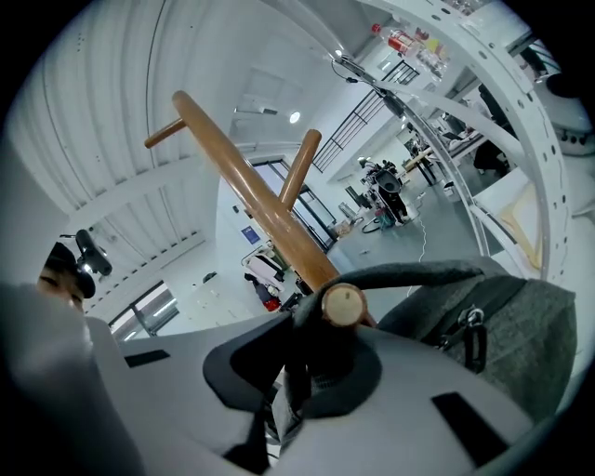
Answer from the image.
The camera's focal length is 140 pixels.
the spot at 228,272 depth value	267cm
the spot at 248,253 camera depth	309cm
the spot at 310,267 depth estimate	12cm
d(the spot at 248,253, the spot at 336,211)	406cm
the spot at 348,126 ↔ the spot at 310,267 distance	614cm
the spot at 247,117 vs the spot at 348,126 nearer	the spot at 247,117
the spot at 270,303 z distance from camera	268cm
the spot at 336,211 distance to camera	568cm
